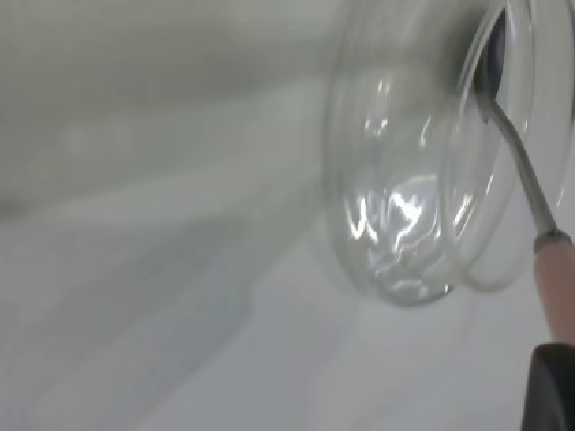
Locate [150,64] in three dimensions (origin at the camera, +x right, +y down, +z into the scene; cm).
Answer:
(-2.2, -2.5, 13.6)

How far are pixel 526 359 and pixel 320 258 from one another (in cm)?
15.8

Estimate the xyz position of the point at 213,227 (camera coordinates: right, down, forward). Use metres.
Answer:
(-0.014, 0.002, 0.156)

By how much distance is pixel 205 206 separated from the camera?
0.154 metres

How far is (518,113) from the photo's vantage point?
259 millimetres

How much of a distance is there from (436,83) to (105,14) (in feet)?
0.349

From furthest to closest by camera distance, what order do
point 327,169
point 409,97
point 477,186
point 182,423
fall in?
point 477,186 → point 409,97 → point 327,169 → point 182,423

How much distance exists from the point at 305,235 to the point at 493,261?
0.109 meters

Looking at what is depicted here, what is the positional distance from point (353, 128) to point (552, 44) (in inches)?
4.58

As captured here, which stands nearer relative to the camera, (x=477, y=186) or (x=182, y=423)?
(x=182, y=423)

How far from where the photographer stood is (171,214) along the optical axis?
5.79 inches

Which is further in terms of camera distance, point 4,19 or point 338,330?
point 338,330

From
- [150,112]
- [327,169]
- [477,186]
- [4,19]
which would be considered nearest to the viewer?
[4,19]

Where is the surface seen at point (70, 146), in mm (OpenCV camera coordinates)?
(-33, -10, 127)

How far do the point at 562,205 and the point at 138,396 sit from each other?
209 mm

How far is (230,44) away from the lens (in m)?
0.150

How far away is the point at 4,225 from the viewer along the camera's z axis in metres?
0.121

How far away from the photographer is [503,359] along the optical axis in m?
0.295

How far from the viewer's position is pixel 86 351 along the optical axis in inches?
5.42

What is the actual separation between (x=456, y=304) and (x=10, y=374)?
0.157 meters

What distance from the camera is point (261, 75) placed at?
0.159m

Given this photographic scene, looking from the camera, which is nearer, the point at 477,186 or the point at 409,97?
the point at 409,97

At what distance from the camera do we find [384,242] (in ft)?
0.684
